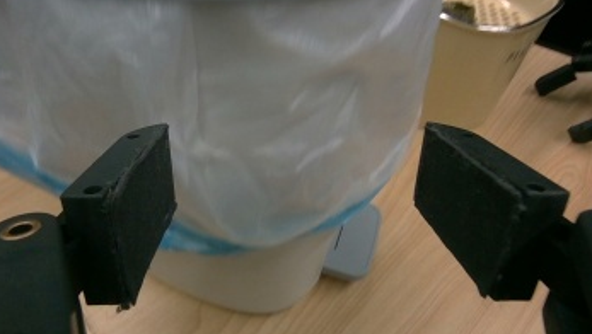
Can you tell if the bag seen at (294,201) is more than 60 millimetres away from the camera? Answer yes or no.
yes
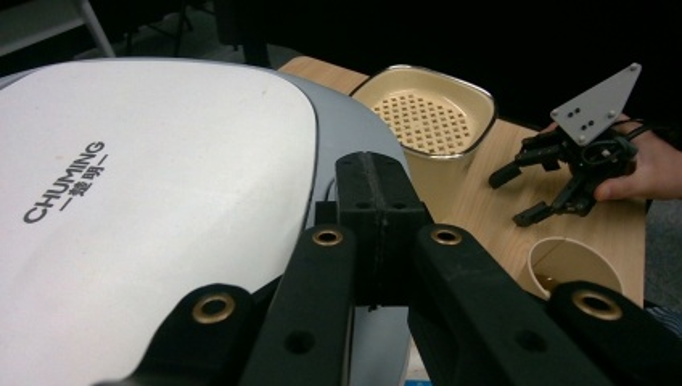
Can you tell if the lid seen at (143,200) is more than 200 millimetres away from the camera? Answer yes or no.
no
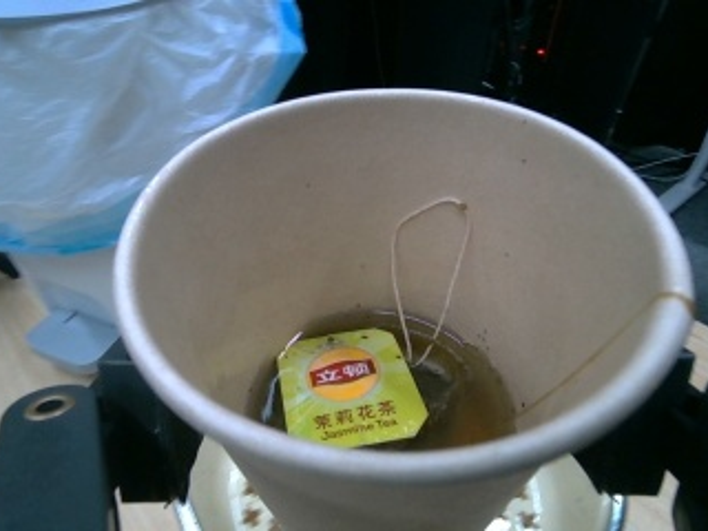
Can you tell if the surface at (461,271) is more than 200 millimetres away from the camera? Answer yes or no.
no
